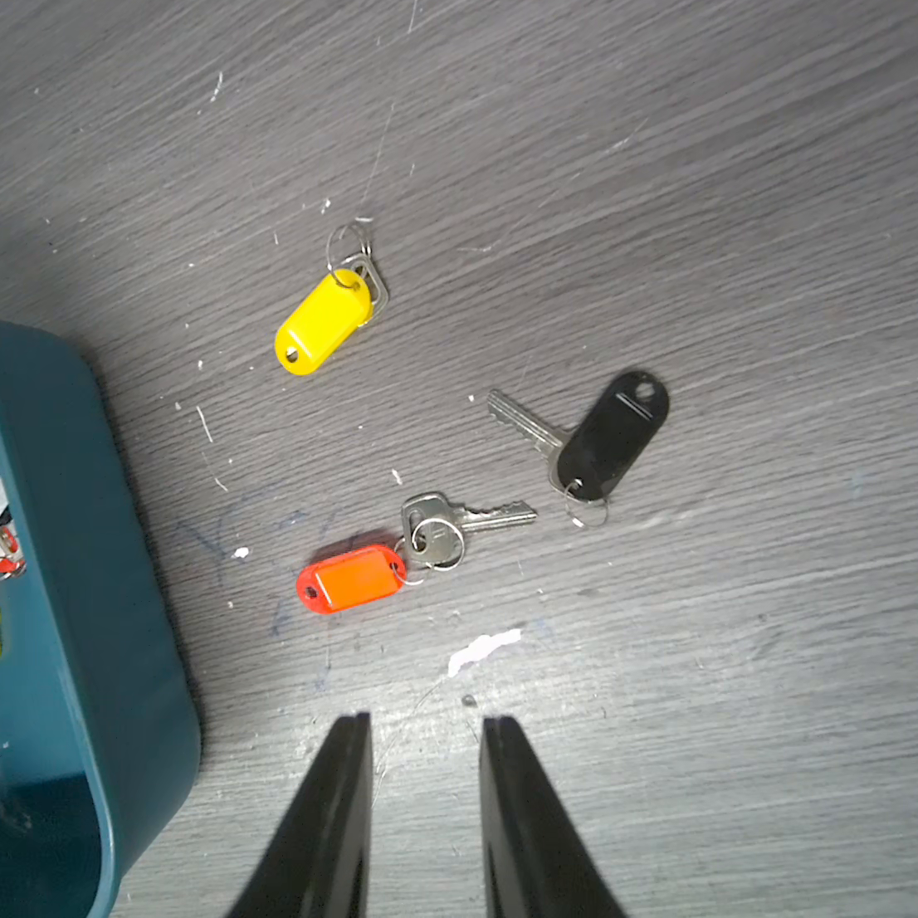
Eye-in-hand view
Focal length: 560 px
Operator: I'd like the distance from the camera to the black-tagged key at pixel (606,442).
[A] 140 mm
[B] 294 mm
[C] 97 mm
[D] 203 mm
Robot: [D] 203 mm
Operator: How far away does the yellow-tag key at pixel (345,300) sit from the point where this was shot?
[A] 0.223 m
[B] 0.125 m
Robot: [A] 0.223 m
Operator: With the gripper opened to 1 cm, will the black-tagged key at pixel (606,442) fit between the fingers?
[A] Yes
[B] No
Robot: [B] No
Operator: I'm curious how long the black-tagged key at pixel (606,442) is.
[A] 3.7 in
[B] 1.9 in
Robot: [B] 1.9 in
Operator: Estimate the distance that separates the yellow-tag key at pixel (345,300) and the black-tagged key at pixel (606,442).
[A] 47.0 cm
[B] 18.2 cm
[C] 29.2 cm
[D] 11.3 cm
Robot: [D] 11.3 cm
